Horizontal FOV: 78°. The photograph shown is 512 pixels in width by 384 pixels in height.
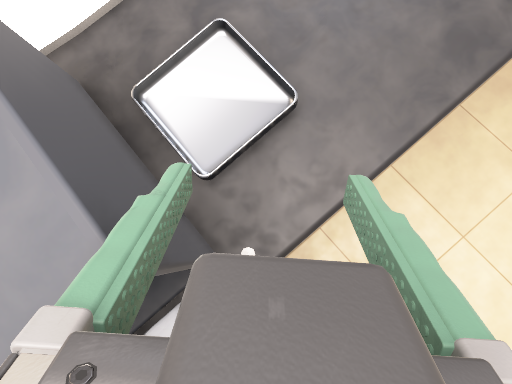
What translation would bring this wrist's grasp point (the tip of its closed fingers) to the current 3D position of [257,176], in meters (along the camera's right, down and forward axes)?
(-0.005, -0.011, 0.154)

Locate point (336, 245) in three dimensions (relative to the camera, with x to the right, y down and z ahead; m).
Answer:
(0.267, 0.177, 1.056)

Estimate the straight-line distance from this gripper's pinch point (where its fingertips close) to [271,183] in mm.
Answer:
151

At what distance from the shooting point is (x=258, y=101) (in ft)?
1.092

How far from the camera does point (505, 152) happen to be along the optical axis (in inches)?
41.40

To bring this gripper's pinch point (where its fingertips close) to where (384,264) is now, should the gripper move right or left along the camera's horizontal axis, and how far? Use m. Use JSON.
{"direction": "right", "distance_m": 0.038}

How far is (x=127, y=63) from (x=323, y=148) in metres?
0.239

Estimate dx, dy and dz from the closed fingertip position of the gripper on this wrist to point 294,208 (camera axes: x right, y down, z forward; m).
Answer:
(0.031, 0.021, 0.144)

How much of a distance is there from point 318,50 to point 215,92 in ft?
0.388

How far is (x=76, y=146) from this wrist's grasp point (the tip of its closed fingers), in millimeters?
121

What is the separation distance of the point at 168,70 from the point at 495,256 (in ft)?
3.677

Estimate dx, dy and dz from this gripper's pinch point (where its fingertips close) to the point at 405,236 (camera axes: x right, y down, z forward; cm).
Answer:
(4.7, 2.1, -5.4)

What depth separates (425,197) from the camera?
41.47 inches

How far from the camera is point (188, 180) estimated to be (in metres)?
0.158

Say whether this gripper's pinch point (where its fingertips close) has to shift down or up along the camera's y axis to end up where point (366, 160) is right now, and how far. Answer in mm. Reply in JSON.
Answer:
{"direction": "up", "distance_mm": 26}

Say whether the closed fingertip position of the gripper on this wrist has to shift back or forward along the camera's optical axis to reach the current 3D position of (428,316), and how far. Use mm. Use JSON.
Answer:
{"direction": "back", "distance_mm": 85}

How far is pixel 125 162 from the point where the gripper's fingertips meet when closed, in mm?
157

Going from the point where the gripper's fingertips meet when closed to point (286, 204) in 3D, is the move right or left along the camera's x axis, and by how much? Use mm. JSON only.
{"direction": "right", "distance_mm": 23}

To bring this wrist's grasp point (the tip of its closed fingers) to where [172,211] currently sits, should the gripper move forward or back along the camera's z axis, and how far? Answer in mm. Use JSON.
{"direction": "back", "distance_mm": 39}

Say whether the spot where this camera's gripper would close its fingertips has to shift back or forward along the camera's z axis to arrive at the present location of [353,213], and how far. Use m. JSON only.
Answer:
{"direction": "back", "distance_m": 0.019}
